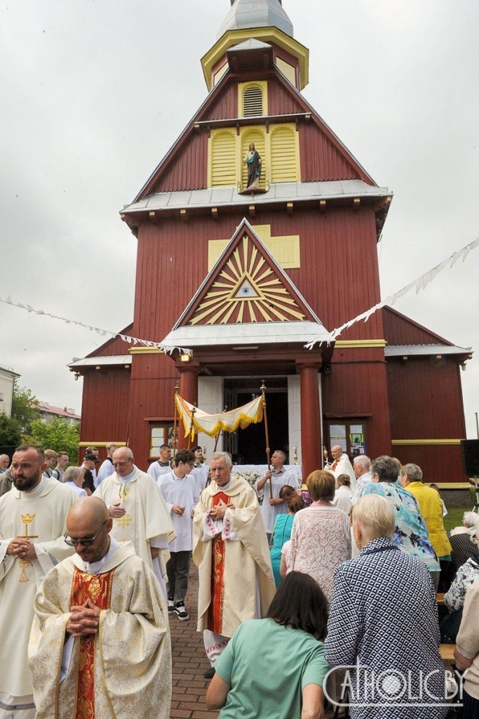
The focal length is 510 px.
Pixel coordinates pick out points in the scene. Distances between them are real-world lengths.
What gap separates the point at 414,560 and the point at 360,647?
493 millimetres

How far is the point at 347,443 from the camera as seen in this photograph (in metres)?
15.2

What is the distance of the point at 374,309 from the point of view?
6.94m

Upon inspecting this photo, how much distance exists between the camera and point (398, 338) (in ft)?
59.5

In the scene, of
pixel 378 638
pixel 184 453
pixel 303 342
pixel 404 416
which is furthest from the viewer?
pixel 404 416

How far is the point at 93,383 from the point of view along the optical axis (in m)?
18.6

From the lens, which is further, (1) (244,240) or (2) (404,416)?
(2) (404,416)

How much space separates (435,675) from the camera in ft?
7.70

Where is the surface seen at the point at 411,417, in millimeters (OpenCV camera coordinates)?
(5838, 1966, 17266)

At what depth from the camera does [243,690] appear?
2369mm

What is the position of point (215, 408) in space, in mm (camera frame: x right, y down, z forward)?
(-715, 1461, 15234)

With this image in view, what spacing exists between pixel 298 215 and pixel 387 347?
18.0 feet

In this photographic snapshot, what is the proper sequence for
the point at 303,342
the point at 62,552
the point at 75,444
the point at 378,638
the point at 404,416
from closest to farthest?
the point at 378,638 < the point at 62,552 < the point at 303,342 < the point at 404,416 < the point at 75,444

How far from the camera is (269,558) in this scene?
4.88 m

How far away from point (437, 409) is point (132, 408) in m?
10.2

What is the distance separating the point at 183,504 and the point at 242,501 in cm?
266

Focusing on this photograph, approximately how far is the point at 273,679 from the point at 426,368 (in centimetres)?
1650

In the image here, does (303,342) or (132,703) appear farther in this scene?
(303,342)

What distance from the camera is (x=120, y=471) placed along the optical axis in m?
5.57

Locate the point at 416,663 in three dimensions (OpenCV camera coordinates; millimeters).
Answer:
(807, 1380, 2312)

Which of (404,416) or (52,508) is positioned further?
(404,416)

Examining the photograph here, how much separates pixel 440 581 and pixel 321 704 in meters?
4.33

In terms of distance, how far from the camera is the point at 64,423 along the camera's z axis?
59812mm
